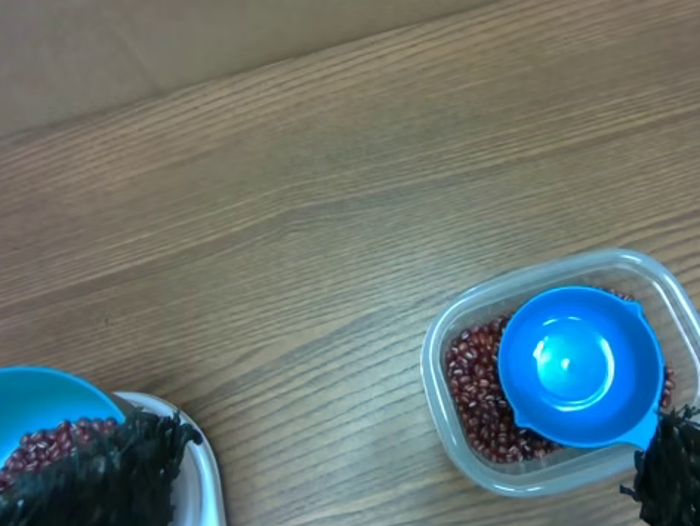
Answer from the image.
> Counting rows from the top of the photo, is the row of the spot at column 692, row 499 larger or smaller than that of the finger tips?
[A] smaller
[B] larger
B
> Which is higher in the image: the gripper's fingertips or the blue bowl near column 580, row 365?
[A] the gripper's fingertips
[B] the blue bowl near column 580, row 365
B
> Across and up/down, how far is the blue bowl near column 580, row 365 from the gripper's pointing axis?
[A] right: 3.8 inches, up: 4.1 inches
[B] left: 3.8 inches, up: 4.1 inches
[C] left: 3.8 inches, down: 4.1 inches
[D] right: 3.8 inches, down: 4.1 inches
D
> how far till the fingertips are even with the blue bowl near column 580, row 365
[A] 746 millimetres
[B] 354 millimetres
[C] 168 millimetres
C
